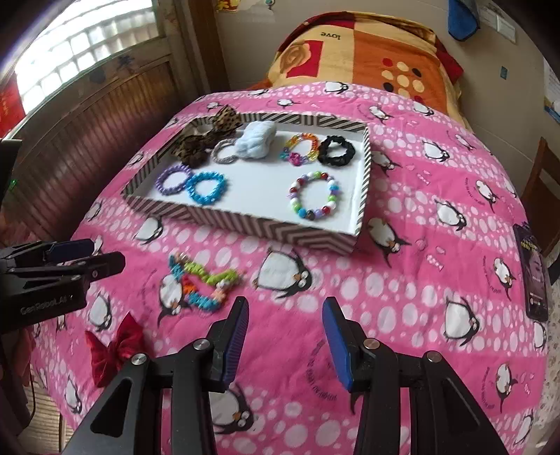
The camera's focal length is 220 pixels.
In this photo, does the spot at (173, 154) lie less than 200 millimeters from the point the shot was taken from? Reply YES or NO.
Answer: NO
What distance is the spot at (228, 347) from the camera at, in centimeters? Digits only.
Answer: 8
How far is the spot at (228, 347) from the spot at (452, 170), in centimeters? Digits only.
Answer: 38
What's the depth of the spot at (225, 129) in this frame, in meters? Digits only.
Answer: 0.33
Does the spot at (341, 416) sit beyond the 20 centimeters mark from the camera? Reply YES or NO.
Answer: NO
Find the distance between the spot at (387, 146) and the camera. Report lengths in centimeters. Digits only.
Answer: 29
